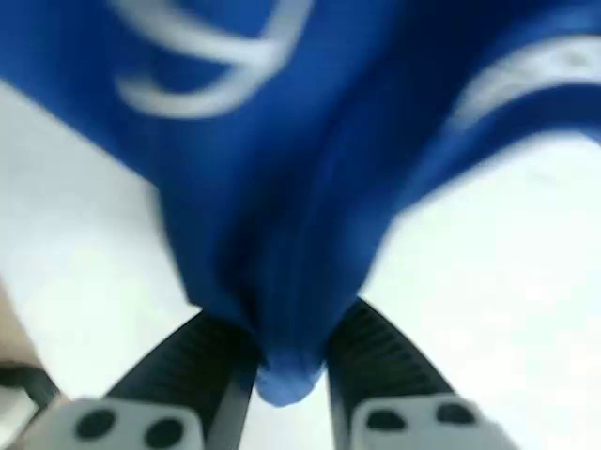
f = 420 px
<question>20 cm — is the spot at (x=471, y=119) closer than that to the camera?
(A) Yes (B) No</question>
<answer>A</answer>
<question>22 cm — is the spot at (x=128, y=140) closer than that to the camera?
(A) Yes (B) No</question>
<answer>A</answer>
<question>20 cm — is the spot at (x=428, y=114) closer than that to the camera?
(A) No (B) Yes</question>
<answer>B</answer>
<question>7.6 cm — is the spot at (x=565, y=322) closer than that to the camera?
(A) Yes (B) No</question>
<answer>B</answer>
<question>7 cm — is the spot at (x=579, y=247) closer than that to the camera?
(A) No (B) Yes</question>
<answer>A</answer>
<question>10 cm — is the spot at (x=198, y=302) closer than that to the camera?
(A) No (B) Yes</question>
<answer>A</answer>
